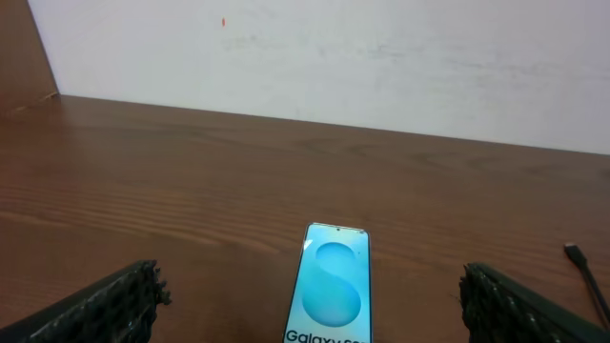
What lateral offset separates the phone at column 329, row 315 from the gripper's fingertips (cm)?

Looks like 1.8 cm to the right.

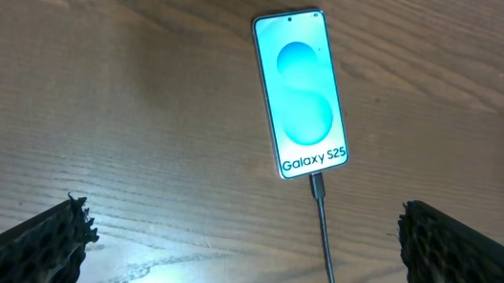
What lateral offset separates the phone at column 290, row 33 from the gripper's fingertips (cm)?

Looks like 4.7 cm to the right.

